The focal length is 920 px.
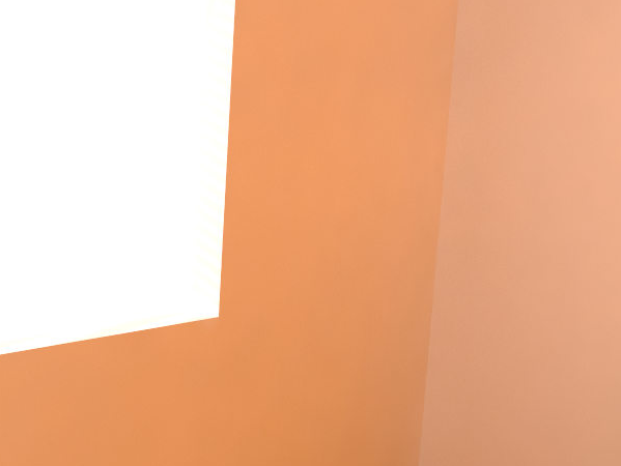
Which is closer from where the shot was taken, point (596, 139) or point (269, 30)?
point (269, 30)

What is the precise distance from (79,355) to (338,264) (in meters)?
0.99

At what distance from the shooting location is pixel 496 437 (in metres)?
3.24

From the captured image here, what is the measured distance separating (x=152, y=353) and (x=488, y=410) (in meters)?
1.44

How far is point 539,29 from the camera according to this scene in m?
3.07

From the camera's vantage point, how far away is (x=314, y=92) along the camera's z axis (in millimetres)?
2678

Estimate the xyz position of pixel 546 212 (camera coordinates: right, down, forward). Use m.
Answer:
(0.80, -0.07, 3.08)

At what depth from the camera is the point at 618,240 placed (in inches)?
116

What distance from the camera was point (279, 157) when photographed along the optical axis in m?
2.59

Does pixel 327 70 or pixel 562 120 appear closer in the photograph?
pixel 327 70

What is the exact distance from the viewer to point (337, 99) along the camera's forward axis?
9.09ft

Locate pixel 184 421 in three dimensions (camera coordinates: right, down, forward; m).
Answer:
(-0.33, 0.50, 2.41)

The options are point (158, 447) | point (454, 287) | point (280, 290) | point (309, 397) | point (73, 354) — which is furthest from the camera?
point (454, 287)

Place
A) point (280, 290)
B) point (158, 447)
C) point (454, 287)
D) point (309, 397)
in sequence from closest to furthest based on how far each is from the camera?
point (158, 447) → point (280, 290) → point (309, 397) → point (454, 287)

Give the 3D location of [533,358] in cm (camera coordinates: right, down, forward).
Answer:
(77, 44, 314)

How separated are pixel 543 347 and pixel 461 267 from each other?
0.41 metres

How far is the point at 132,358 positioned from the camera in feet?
7.37

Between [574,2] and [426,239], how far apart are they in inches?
37.2

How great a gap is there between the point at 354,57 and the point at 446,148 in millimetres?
660

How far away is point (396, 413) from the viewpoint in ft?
10.7

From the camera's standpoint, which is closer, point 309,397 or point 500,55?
point 309,397

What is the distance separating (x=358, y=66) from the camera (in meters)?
2.83

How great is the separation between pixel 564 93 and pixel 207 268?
1.36 m
